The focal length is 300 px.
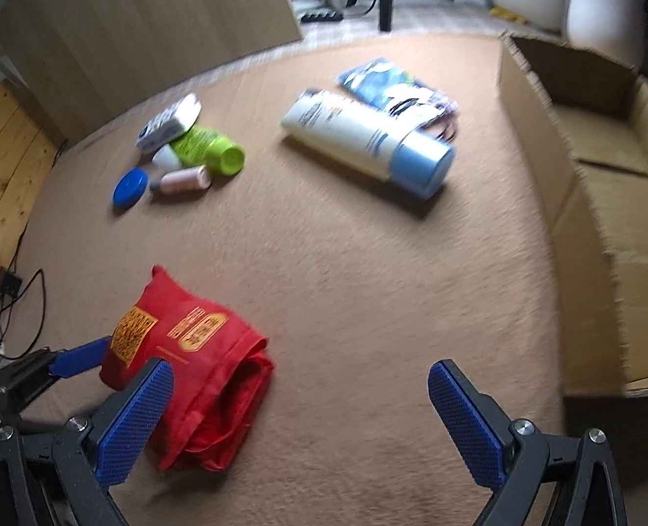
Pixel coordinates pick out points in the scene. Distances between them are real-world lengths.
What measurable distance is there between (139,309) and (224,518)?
0.154 meters

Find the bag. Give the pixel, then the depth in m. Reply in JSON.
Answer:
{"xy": [194, 364], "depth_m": 0.147}

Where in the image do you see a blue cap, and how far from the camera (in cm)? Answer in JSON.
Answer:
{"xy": [423, 164], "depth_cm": 17.6}

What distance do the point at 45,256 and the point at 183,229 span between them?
0.321 m

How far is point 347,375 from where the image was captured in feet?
0.541

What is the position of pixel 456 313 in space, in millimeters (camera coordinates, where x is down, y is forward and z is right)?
(29, 162, 77)

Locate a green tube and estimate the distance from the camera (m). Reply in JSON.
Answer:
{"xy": [209, 147], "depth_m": 0.244}

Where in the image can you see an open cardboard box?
(593, 207)

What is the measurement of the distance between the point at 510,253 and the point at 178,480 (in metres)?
0.273

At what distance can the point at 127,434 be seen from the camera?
6.6cm

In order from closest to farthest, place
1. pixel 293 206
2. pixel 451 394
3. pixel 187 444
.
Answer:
pixel 451 394, pixel 187 444, pixel 293 206

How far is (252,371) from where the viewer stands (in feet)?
0.527

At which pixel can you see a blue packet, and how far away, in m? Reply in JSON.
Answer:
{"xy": [391, 84], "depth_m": 0.243}

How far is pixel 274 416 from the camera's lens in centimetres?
16.4

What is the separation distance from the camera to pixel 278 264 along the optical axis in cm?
20.5

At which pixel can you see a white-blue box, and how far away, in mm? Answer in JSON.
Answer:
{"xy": [167, 123], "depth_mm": 271}

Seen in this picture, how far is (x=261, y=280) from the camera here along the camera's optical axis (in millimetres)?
204

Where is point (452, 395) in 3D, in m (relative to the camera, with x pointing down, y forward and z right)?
(0.044, 0.088, 0.044)

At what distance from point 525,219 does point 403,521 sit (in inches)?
7.90

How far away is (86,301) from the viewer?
25.1 centimetres

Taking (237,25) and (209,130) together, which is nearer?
(209,130)

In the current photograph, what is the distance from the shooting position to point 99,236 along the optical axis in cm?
28.7
